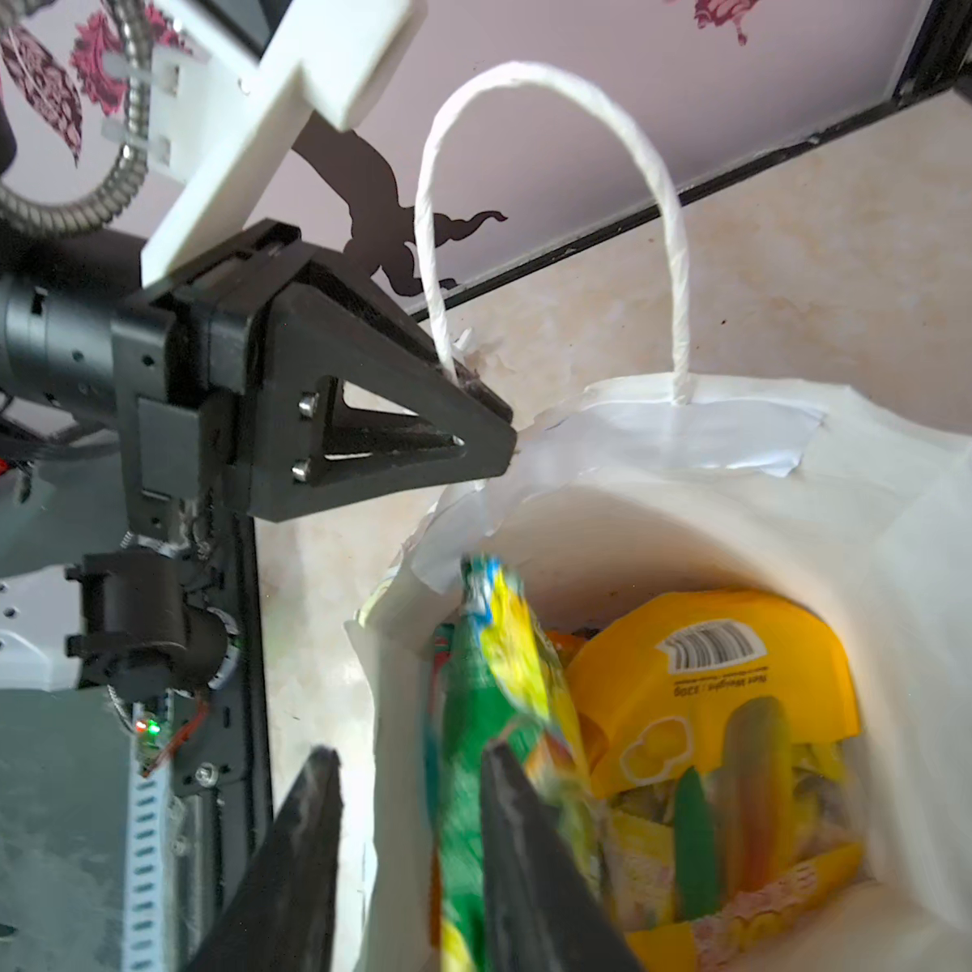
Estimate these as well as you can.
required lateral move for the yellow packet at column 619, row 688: Right
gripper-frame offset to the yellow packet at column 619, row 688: Right: 92 mm, then down: 103 mm, then forward: 115 mm
